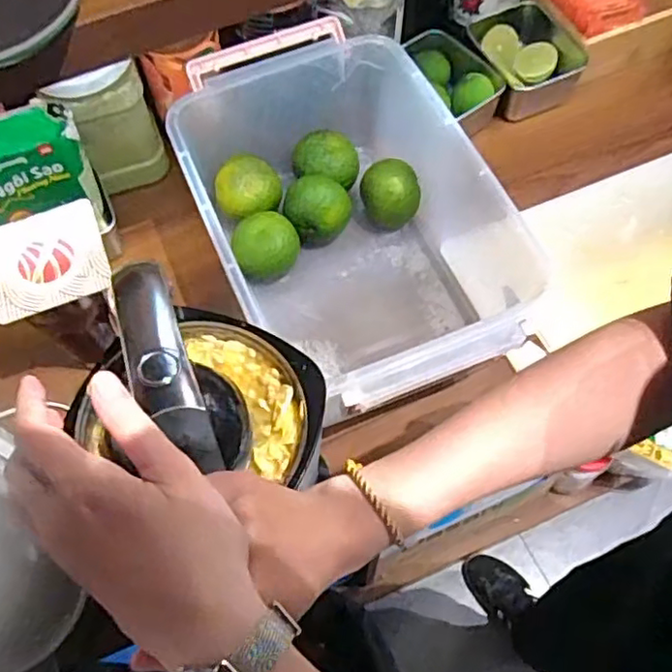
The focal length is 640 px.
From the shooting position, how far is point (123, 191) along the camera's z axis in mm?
755

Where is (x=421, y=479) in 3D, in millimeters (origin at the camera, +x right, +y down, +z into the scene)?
(45, 77, 336)

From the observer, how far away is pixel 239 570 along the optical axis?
0.831 ft

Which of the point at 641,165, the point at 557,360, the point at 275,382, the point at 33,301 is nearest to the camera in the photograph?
the point at 557,360

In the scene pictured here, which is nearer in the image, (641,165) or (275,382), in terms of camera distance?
(275,382)

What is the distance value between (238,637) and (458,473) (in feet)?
0.494

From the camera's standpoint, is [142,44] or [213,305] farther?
[213,305]

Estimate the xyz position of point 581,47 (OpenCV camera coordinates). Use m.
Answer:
(0.294, -0.344, 0.812)

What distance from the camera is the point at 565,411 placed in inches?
13.41

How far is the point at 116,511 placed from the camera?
0.245 m

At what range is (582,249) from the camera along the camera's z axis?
2.220 ft

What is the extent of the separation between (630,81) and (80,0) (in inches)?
26.17

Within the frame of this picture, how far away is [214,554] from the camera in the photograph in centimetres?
25.1

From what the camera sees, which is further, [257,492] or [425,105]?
[425,105]

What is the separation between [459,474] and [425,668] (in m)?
1.030

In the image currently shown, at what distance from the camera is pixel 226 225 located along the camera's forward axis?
699 mm

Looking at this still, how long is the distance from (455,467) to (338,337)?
342 millimetres

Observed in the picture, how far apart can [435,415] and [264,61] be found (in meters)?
0.403

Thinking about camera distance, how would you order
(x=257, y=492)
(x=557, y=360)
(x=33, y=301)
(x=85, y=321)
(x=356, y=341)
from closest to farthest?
(x=257, y=492) < (x=557, y=360) < (x=33, y=301) < (x=85, y=321) < (x=356, y=341)

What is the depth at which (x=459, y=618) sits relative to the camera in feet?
4.077

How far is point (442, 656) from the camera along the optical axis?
1206 millimetres

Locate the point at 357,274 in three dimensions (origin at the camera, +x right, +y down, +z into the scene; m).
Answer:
(0.023, -0.066, 0.713)

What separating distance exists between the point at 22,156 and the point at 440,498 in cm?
51.0
